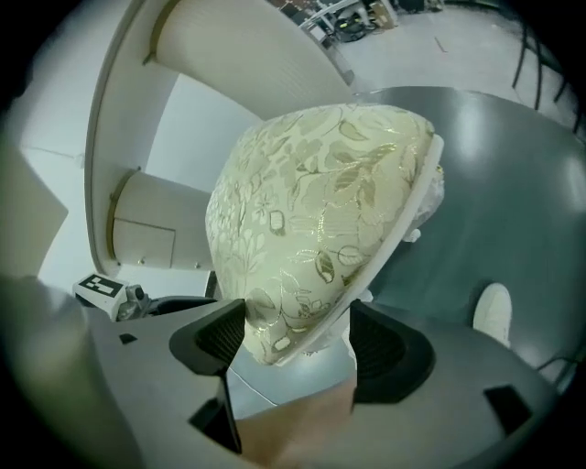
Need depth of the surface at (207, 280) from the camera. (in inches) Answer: 47.6 in
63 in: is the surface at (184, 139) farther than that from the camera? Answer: No
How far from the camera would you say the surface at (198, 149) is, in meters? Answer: 0.808 m
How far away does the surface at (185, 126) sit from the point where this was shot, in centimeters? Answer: 67.2 cm
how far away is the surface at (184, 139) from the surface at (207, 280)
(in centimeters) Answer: 123.3 cm
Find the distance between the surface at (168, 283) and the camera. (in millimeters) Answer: 963 mm
